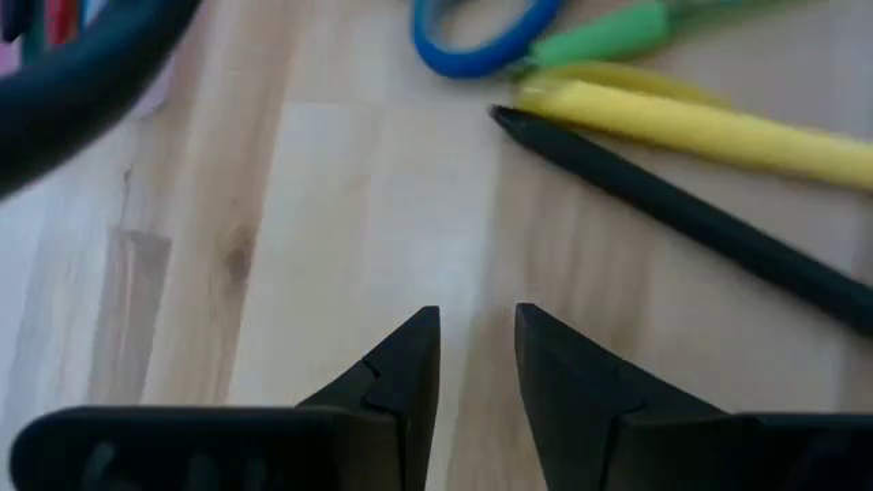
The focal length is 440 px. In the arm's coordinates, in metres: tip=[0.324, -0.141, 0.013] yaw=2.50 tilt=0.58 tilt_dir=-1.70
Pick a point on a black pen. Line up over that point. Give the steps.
Black pen: at (778, 263)
Going straight down, the gripper lands at: (497, 325)
Gap right in the image: about 0.069 m
Gap up in the image: about 0.014 m
Image right, in the arm's axes = (cos(yaw), sin(yaw)) = (cos(2.50), sin(2.50)) = (-0.801, 0.598)
Image up, in the arm's axes = (-sin(yaw), cos(yaw)) = (-0.598, -0.801)
Move = gap right * image right + gap up * image up = 0.069 * (-0.801, 0.598) + 0.014 * (-0.598, -0.801) = (-0.064, 0.030) m
New position = tip + move = (0.324, -0.141) + (-0.064, 0.030) = (0.260, -0.111) m
Length of the move = sqrt((-0.064)^2 + 0.030^2) = 0.071 m
Lined up to begin with (within 0.02 m)? 0.071 >= 0.02, so no
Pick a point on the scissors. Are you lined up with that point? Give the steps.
Scissors: at (456, 63)
Going straight down, the gripper lands at: (497, 325)
Gap right in the image: about -0.008 m
Gap up in the image: about 0.078 m
Image right, in the arm's axes = (cos(yaw), sin(yaw)) = (cos(2.50), sin(2.50)) = (-0.801, 0.598)
Image up, in the arm's axes = (-sin(yaw), cos(yaw)) = (-0.598, -0.801)
Move = gap right * image right + gap up * image up = -0.008 * (-0.801, 0.598) + 0.078 * (-0.598, -0.801) = (-0.040, -0.067) m
New position = tip + move = (0.324, -0.141) + (-0.040, -0.067) = (0.284, -0.208) m
Length of the move = sqrt((-0.040)^2 + (-0.067)^2) = 0.078 m
Lined up (within 0.02 m)? 0.078 >= 0.02, so no
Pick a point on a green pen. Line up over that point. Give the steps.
Green pen: at (634, 29)
Going straight down, the gripper lands at: (497, 325)
Gap right in the image: about 0.041 m
Gap up in the image: about 0.078 m
Image right, in the arm's axes = (cos(yaw), sin(yaw)) = (cos(2.50), sin(2.50)) = (-0.801, 0.598)
Image up, in the arm's axes = (-sin(yaw), cos(yaw)) = (-0.598, -0.801)
Move = gap right * image right + gap up * image up = 0.041 * (-0.801, 0.598) + 0.078 * (-0.598, -0.801) = (-0.079, -0.038) m
New position = tip + move = (0.324, -0.141) + (-0.079, -0.038) = (0.245, -0.179) m
Length of the move = sqrt((-0.079)^2 + (-0.038)^2) = 0.088 m
Lined up to begin with (within 0.02 m)? 0.088 >= 0.02, so no
